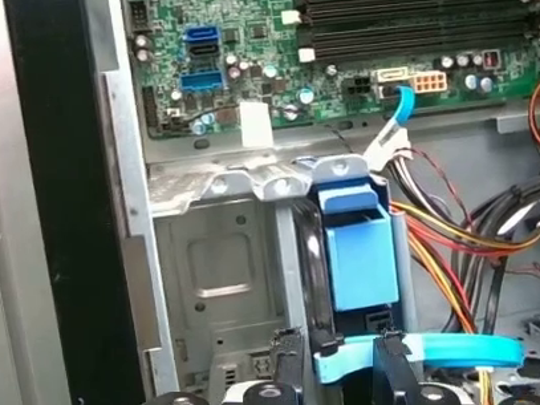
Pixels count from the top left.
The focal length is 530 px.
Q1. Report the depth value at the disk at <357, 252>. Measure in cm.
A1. That's 16.5 centimetres.

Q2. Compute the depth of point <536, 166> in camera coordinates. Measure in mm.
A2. Roughly 329 millimetres from the viewpoint.

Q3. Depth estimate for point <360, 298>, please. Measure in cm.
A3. I'd estimate 16.7 centimetres.

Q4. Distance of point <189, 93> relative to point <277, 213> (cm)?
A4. ~15.2 centimetres

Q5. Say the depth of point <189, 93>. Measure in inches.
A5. It's about 11.5 inches away.

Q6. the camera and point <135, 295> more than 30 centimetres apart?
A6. no

